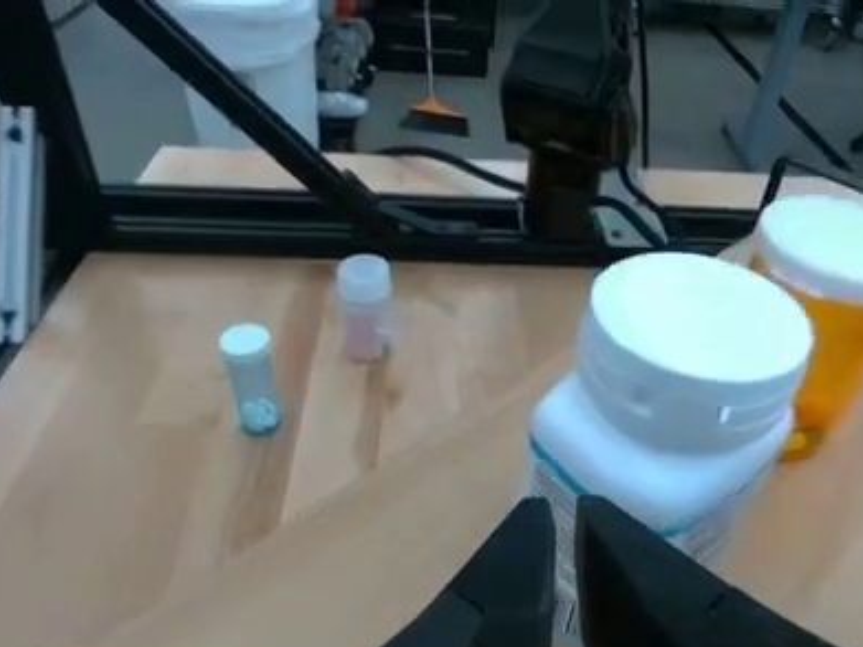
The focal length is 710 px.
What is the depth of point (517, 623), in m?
0.07
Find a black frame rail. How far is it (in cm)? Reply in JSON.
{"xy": [323, 221], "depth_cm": 55.1}
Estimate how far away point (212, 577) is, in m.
0.17
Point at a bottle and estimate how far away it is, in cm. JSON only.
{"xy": [661, 422], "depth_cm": 12.0}
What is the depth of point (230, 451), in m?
0.40
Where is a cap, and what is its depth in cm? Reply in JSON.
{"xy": [844, 250], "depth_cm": 17.9}
